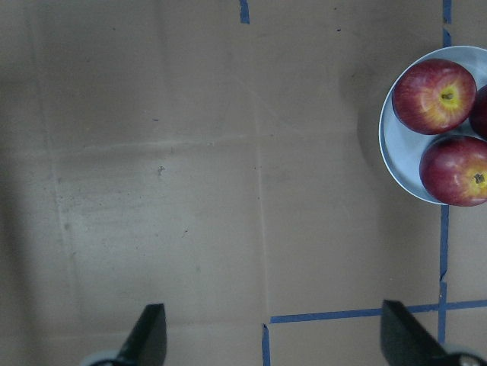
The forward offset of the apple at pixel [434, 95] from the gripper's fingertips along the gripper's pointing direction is 0.211 meters.
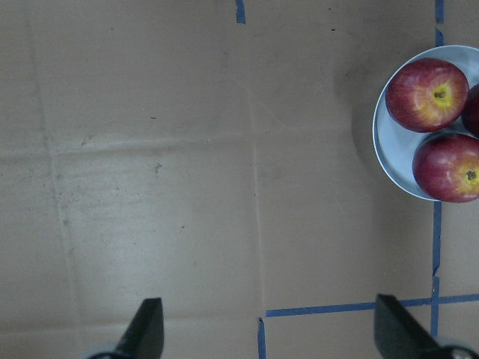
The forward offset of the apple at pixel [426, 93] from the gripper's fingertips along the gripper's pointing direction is 0.211 meters.
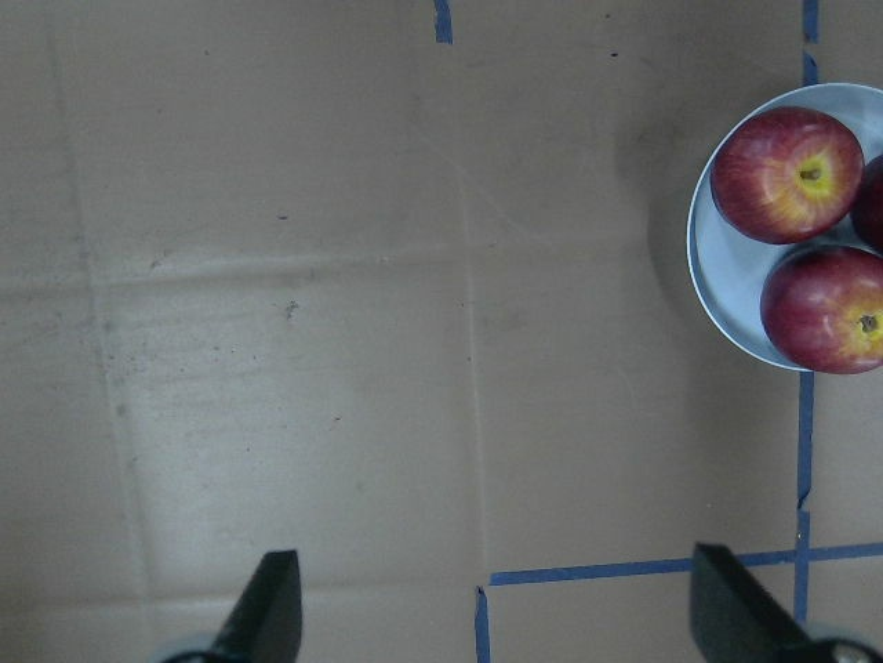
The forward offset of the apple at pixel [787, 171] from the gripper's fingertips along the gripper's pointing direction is 0.211 meters.
